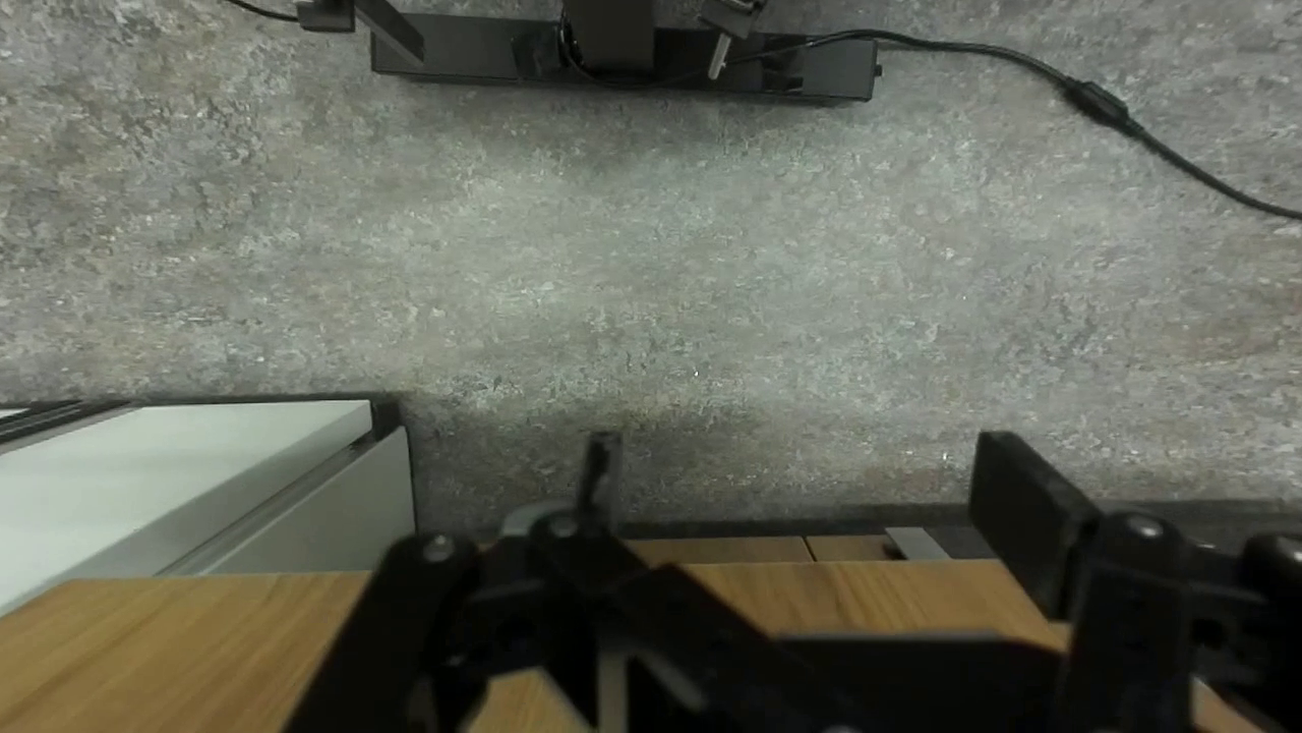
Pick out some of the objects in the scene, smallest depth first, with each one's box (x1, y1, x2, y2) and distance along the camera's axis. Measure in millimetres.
1. white drawer cabinet: [0, 400, 414, 613], 762 mm
2. black metal stand: [298, 0, 878, 102], 793 mm

